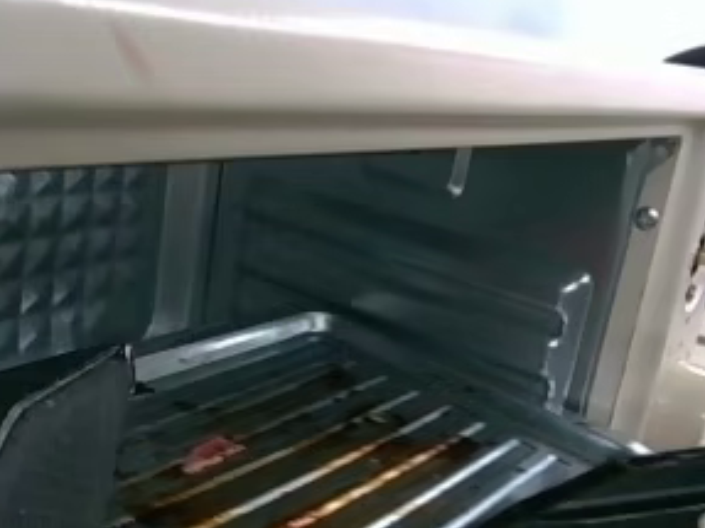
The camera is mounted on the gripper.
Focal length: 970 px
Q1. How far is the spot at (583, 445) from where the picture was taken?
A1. 34.2 centimeters

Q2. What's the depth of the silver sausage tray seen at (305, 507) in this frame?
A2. 27.3 centimeters

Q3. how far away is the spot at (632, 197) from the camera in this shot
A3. 32.3 centimeters

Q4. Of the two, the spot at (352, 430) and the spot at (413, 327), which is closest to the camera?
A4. the spot at (352, 430)

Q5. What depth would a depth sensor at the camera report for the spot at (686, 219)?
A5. 32.0 centimeters

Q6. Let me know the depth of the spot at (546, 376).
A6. 35.8 centimeters

